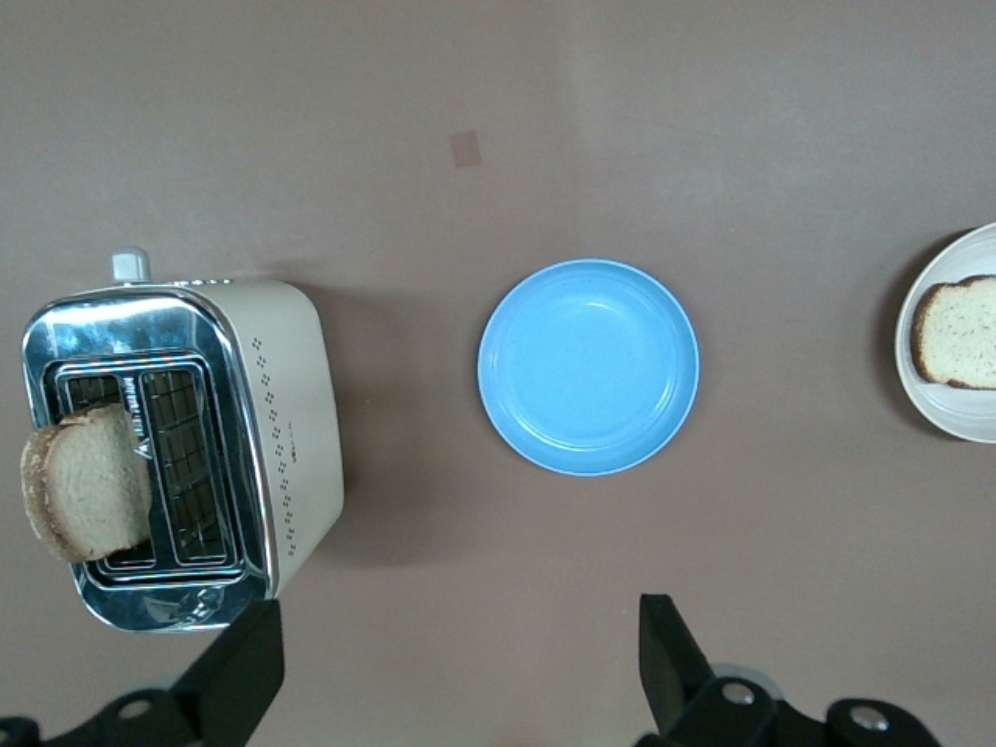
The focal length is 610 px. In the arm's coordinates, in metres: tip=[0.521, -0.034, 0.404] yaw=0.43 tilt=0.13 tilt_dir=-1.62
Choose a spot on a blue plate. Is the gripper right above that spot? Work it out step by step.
Blue plate: pixel (589, 350)
Spot straight below the gripper: (517, 359)
Offset right in the picture ≈ 0.065 m
Offset up in the picture ≈ 0.008 m
Picture right, in the arm's axes = (cos(yaw), sin(yaw)) = (cos(0.43), sin(0.43)) = (0.909, 0.417)
Picture up, in the arm's axes = (-sin(yaw), cos(yaw)) = (-0.417, 0.909)
Move = offset right × picture right + offset up × picture up = 0.065 × (0.909, 0.417) + 0.008 × (-0.417, 0.909) = (0.056, 0.034) m
Target = tip + move = (0.521, -0.034) + (0.056, 0.034) = (0.577, 0.000) m
Length of the move = √(0.056² + 0.034²) = 0.066 m
Lined up (within 0.02 m)? 0.066 ≥ 0.02, so no
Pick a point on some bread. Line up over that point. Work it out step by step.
Bread: pixel (84, 478)
Spot straight below the gripper: (517, 359)
Offset right in the picture ≈ -0.276 m
Offset up in the picture ≈ -0.041 m
Picture right, in the arm's axes = (cos(yaw), sin(yaw)) = (cos(0.43), sin(0.43)) = (0.909, 0.417)
Picture up, in the arm's axes = (-sin(yaw), cos(yaw)) = (-0.417, 0.909)
Move = offset right × picture right + offset up × picture up = -0.276 × (0.909, 0.417) + (-0.041) × (-0.417, 0.909) = (-0.234, -0.152) m
Target = tip + move = (0.521, -0.034) + (-0.234, -0.152) = (0.287, -0.186) m
Length of the move = √((-0.234)² + (-0.152)²) = 0.279 m
Already lined up (within 0.02 m)? 0.279 ≥ 0.02, so no
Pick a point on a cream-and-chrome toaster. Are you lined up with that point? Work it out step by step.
Cream-and-chrome toaster: pixel (215, 364)
Spot straight below the gripper: (517, 359)
Offset right in the picture ≈ -0.192 m
Offset up in the picture ≈ 0.030 m
Picture right, in the arm's axes = (cos(yaw), sin(yaw)) = (cos(0.43), sin(0.43)) = (0.909, 0.417)
Picture up, in the arm's axes = (-sin(yaw), cos(yaw)) = (-0.417, 0.909)
Move = offset right × picture right + offset up × picture up = -0.192 × (0.909, 0.417) + 0.030 × (-0.417, 0.909) = (-0.187, -0.053) m
Target = tip + move = (0.521, -0.034) + (-0.187, -0.053) = (0.334, -0.087) m
Length of the move = √((-0.187)² + (-0.053)²) = 0.194 m
Lined up (within 0.02 m)? 0.194 ≥ 0.02, so no
